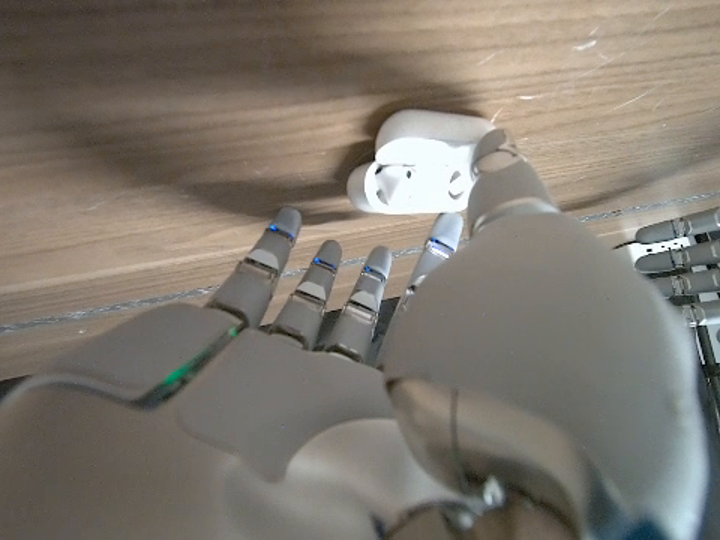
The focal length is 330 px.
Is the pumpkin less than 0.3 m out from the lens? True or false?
no pumpkin in view
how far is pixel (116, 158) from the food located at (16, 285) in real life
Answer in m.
not in this picture
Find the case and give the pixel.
(420, 162)
